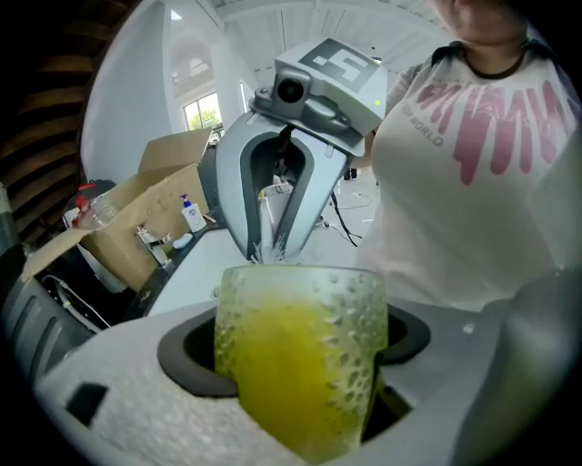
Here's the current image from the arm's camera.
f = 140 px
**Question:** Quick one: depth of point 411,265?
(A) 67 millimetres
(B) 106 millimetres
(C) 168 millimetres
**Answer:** (C)

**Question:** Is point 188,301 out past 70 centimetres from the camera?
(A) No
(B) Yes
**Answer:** (A)

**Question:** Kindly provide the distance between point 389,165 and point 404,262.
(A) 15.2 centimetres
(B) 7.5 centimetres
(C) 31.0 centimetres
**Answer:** (A)

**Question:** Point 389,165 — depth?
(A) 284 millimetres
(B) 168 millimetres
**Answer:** (B)

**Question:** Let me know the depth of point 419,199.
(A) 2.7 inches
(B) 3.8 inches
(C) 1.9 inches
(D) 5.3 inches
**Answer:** (D)

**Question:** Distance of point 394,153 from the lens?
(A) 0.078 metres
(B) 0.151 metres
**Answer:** (B)

